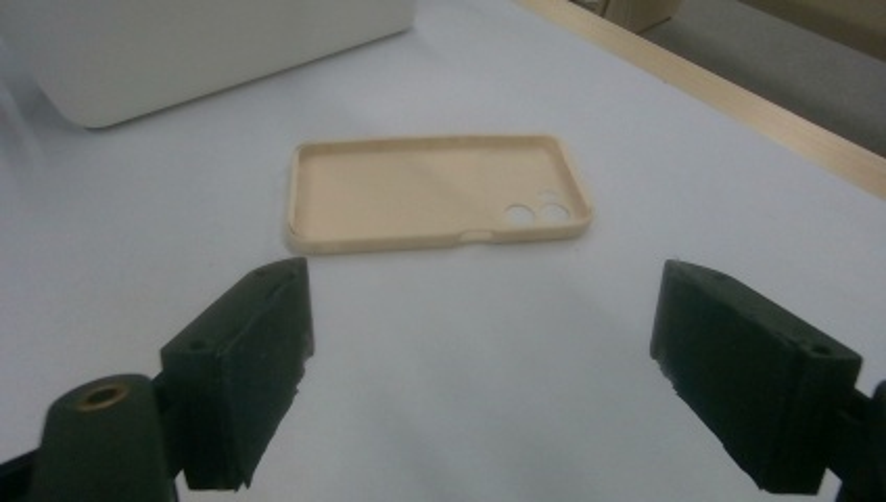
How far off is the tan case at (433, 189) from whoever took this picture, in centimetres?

26.9 cm

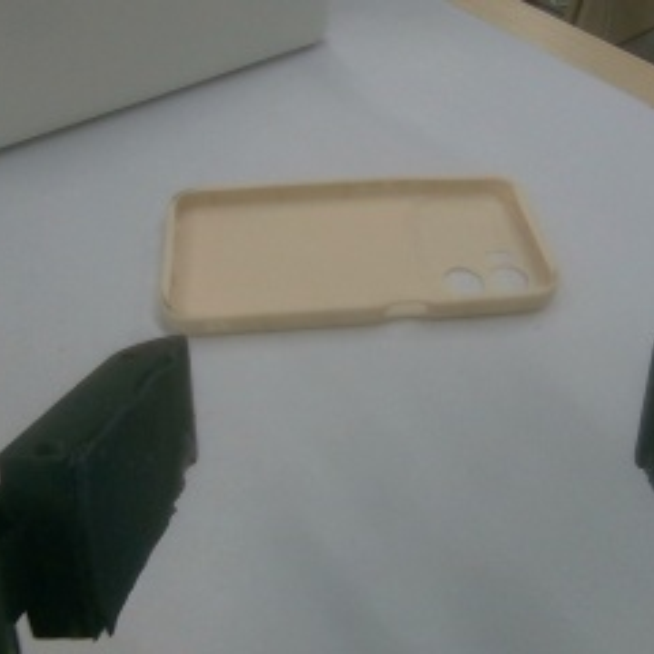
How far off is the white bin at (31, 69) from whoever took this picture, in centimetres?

28.0 cm

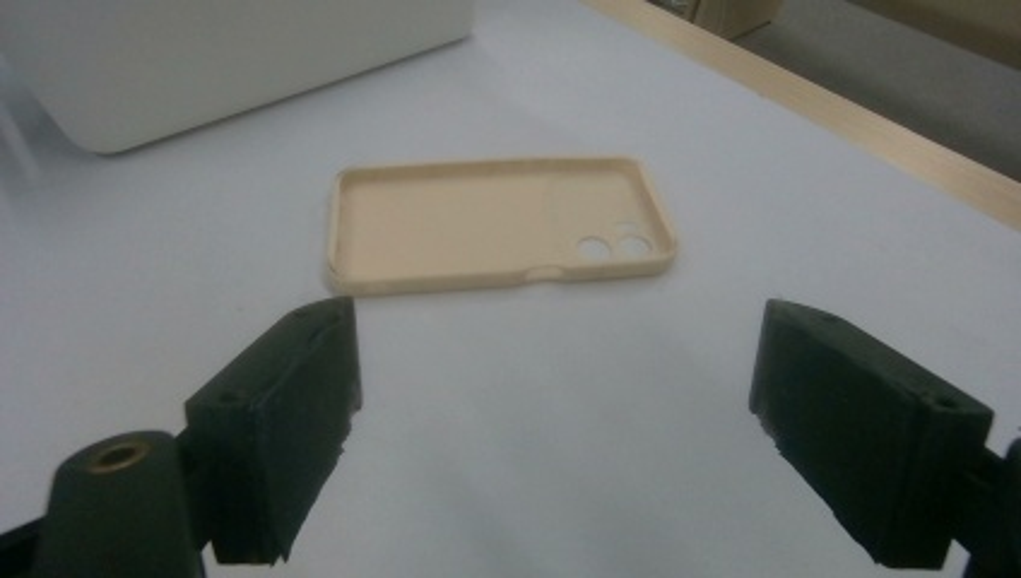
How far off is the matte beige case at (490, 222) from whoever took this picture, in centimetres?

26.9 cm

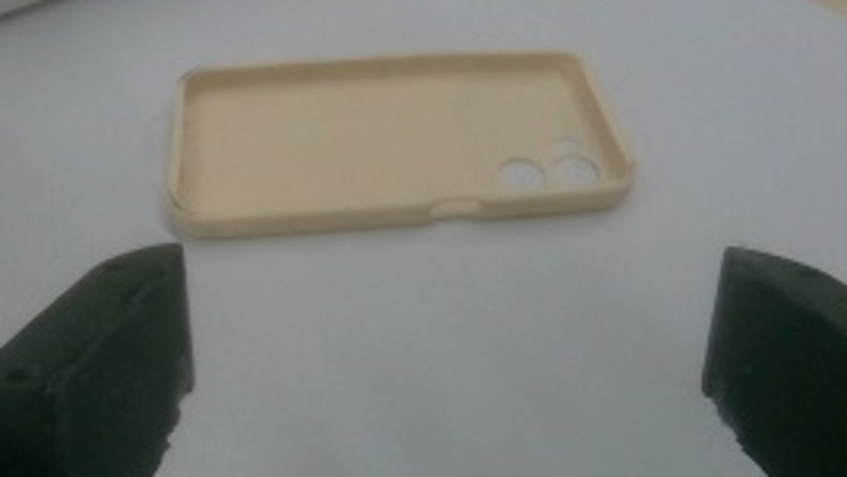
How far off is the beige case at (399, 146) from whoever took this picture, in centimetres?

26.3 cm

